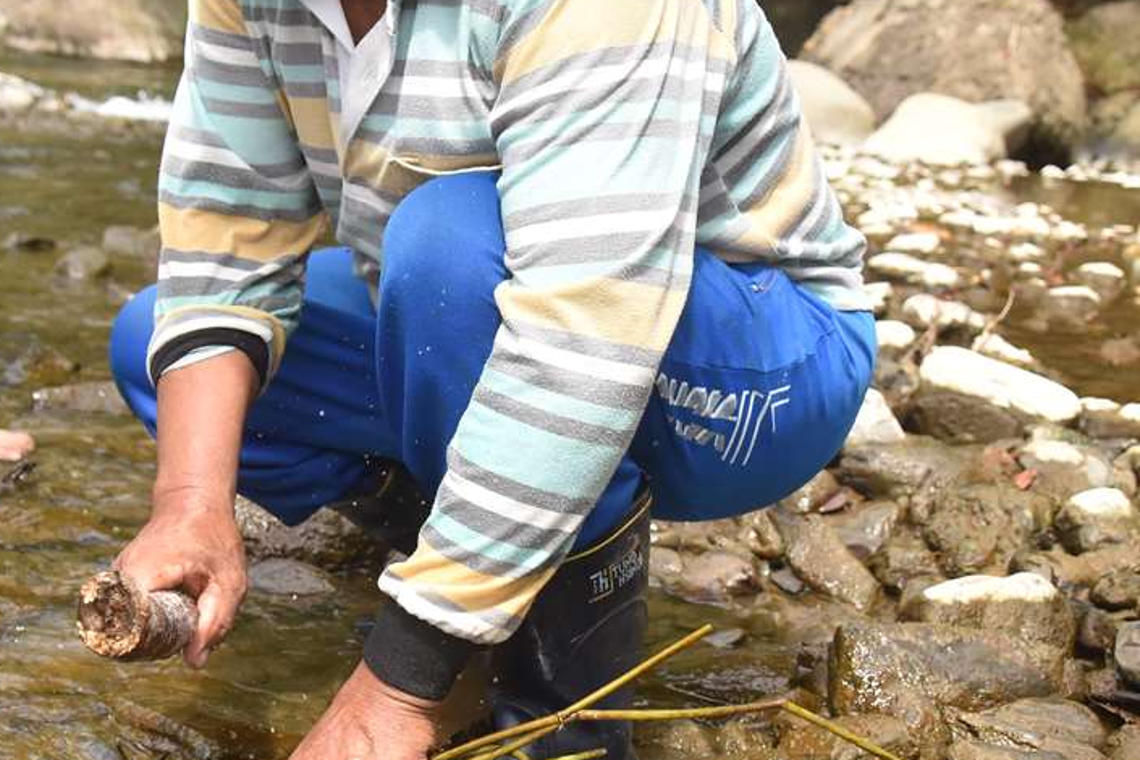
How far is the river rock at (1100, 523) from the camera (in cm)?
313.3
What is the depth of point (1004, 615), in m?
2.74
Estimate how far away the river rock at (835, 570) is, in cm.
302.0
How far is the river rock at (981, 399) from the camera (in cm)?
392.2
